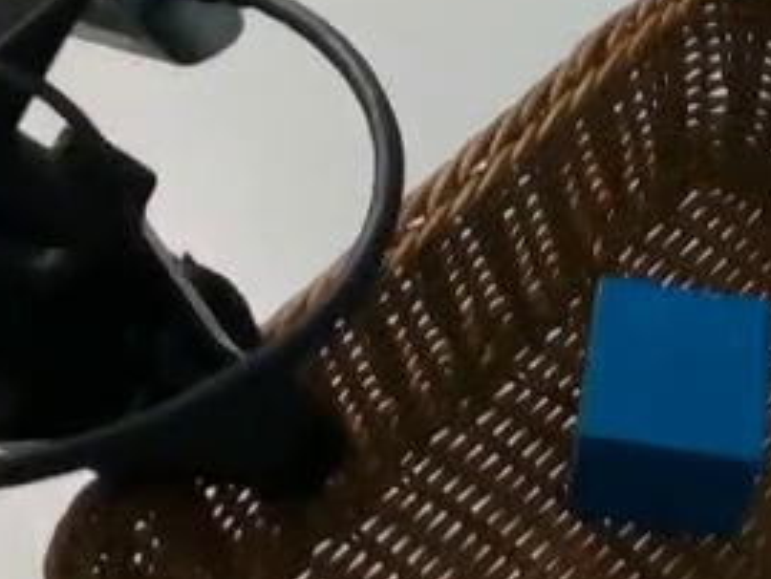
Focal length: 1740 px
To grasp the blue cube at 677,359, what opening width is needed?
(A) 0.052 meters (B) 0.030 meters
(A)
